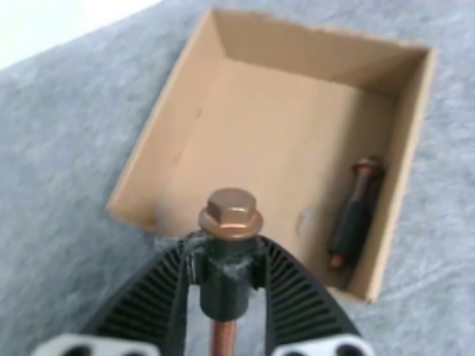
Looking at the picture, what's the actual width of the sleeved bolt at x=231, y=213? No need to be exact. 2 centimetres
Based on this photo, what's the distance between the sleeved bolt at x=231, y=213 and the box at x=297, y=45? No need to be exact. 18 centimetres
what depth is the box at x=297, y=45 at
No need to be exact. 24 centimetres
